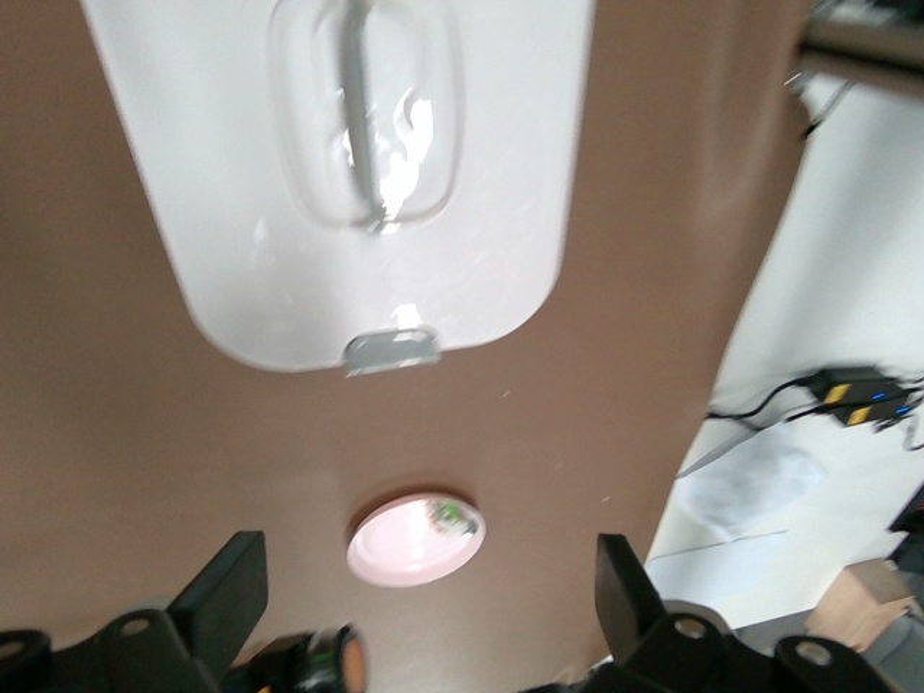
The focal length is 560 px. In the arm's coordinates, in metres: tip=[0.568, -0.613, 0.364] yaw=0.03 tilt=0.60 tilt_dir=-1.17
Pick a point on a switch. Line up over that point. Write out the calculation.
Switch: at (328, 666)
Spot straight below the gripper: (358, 247)
Error right in the image ≈ -0.049 m
Error up in the image ≈ -0.129 m
Image right, in the arm's axes = (cos(yaw), sin(yaw)) = (cos(0.03), sin(0.03)) = (1.000, 0.030)
Image up, in the arm's axes = (-sin(yaw), cos(yaw)) = (-0.030, 1.000)
Move = error right × image right + error up × image up = -0.049 × (1.000, 0.030) + (-0.129) × (-0.030, 1.000) = (-0.045, -0.130) m
Goal = tip + move = (0.568, -0.613) + (-0.045, -0.130) = (0.523, -0.743) m
Distance to move = √((-0.045)² + (-0.130)²) = 0.138 m
Lined up before the move (within 0.02 m)? 0.138 ≥ 0.02, so no
